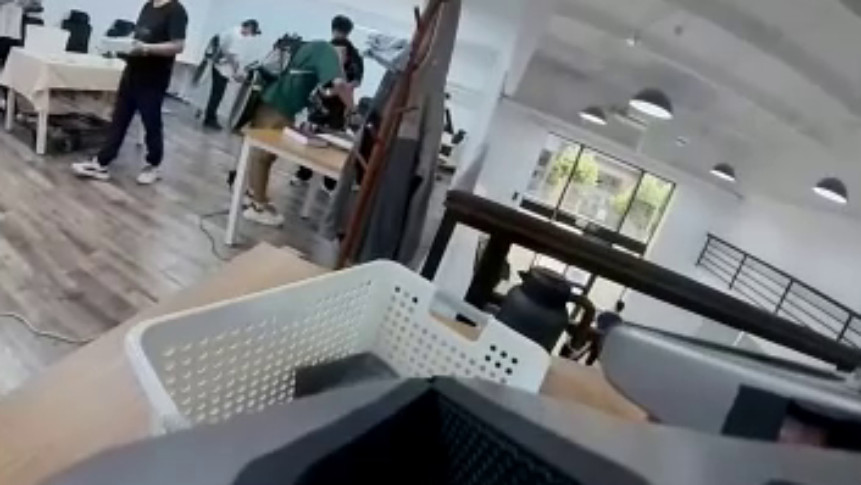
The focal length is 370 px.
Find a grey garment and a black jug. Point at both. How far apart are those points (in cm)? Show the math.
Grey garment: at (406, 191), depth ≈ 118.5 cm
Black jug: at (535, 310), depth ≈ 63.0 cm
Difference across the image ≈ 34.8 cm
Depth difference = 118.5 - 63.0 = 55.5 cm
Total distance = √(difference across the image² + depth difference²) = √(34.8² + 55.5²) = 65.5 cm
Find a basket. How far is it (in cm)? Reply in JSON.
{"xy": [225, 359], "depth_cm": 29.1}
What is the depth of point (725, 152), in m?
5.195
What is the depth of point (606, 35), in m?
4.757
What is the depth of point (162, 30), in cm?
205.6
